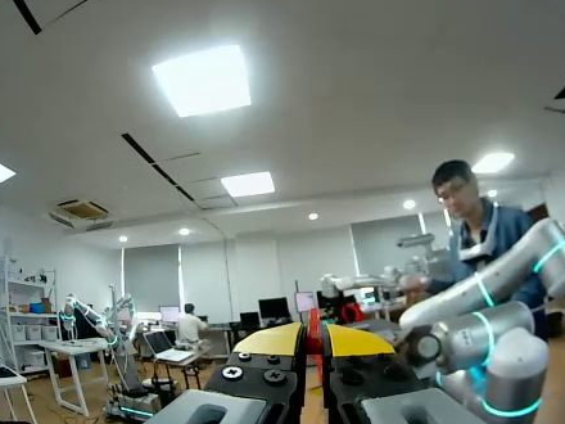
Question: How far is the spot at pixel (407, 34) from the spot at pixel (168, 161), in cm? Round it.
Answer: 239 centimeters

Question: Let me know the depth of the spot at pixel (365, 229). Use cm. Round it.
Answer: 521 centimeters

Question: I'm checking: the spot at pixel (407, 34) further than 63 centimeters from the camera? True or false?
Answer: true

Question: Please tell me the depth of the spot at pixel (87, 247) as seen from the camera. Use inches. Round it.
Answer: 185 inches

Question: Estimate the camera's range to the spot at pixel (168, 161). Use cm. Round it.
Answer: 259 centimeters

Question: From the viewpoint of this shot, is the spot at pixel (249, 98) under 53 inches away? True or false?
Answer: false

